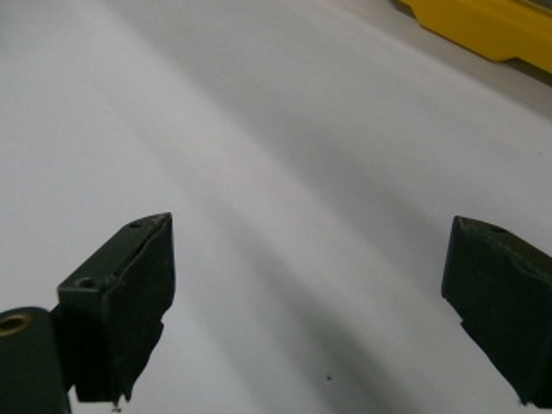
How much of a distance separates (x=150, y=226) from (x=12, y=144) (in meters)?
0.193

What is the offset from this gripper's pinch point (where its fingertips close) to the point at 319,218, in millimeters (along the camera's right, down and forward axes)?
(12, -2, 54)

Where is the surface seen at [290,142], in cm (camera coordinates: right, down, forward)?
(0.7, -3.3, 19.0)

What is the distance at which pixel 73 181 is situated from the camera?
0.202 m

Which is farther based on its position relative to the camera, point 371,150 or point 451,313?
point 371,150

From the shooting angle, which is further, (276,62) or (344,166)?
(276,62)

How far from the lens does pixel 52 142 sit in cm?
21.9

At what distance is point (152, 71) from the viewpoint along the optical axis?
0.236 metres

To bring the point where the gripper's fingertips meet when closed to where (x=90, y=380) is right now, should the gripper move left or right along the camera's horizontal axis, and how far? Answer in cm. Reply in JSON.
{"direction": "left", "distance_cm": 4.1}

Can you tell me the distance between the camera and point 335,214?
166 millimetres

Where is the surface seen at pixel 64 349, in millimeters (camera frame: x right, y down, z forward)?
(-37, 25, 65)

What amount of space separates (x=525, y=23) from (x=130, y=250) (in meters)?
0.196

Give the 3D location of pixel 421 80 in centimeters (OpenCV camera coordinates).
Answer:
(7.6, -6.6, 19.6)

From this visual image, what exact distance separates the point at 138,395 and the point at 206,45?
202 millimetres

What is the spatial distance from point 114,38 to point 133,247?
237 mm

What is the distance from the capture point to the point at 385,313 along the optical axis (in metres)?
0.142

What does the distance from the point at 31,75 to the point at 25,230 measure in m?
0.128

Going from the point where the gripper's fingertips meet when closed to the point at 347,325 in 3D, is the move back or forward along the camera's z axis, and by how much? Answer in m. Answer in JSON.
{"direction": "forward", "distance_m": 0.030}

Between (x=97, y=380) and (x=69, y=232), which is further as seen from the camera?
(x=69, y=232)

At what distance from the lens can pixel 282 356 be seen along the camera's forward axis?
0.462 ft

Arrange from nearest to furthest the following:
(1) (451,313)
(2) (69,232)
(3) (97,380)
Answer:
(3) (97,380) < (1) (451,313) < (2) (69,232)

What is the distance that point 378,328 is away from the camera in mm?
140

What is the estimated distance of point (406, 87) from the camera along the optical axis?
0.195m

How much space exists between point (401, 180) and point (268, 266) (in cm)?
7.1

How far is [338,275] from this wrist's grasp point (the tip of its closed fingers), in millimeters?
49

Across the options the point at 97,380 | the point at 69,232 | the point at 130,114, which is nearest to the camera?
the point at 97,380

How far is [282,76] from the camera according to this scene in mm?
214
